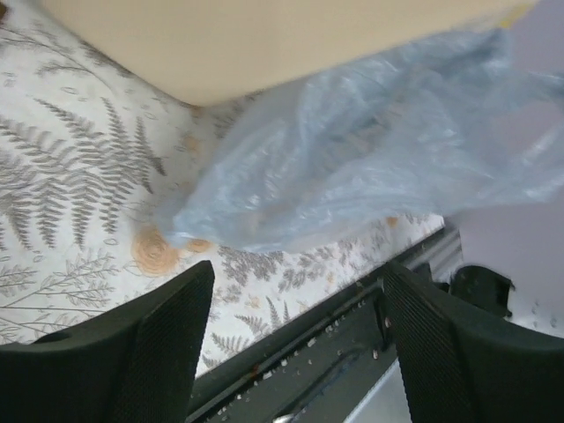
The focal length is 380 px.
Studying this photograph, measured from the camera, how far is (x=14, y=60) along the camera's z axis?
249 mm

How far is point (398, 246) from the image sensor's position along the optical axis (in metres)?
0.614

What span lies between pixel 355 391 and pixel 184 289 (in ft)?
1.443

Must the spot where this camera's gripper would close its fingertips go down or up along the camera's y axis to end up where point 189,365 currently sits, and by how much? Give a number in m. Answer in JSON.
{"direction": "down", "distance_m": 0.028}

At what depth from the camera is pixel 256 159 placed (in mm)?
265

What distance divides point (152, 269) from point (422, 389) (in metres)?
0.245

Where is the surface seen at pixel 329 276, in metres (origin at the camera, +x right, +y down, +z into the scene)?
(0.059, 0.080, 0.467)

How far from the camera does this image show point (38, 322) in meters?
0.244

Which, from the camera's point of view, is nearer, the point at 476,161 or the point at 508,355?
the point at 508,355

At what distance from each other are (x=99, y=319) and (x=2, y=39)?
243 mm

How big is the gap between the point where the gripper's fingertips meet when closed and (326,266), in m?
0.323

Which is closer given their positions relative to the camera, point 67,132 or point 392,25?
point 392,25

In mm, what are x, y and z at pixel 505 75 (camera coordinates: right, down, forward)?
(168, -102, 273)

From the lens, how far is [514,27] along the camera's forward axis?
27.03 inches

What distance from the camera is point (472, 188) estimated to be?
262mm

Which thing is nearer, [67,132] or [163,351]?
[163,351]

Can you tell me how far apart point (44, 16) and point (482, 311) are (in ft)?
1.026

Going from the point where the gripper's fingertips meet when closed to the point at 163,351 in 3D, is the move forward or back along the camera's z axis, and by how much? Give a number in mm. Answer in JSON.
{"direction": "back", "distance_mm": 51}

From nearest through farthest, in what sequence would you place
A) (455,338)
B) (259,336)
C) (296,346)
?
1. (455,338)
2. (259,336)
3. (296,346)

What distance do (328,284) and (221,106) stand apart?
0.243 meters

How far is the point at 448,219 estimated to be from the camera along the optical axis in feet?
2.693

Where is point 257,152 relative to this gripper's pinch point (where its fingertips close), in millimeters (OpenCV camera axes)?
(-23, -61, 115)

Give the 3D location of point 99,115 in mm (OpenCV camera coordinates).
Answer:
(-132, -70, 283)

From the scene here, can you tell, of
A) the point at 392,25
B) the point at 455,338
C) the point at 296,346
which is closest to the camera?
the point at 455,338

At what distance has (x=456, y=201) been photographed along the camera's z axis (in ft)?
0.882

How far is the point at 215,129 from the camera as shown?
360mm

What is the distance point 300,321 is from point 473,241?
0.577 meters
